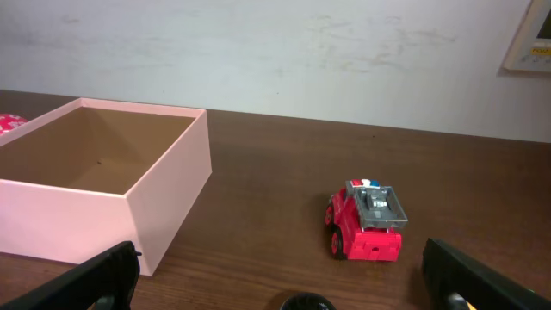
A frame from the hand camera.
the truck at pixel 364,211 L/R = right
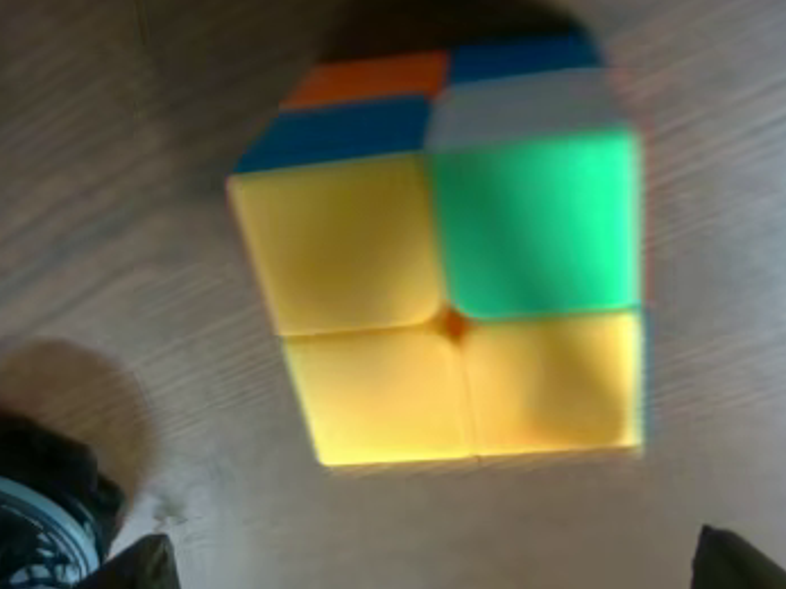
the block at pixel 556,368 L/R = right
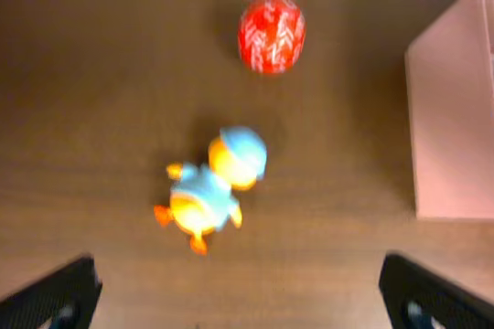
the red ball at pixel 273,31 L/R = right
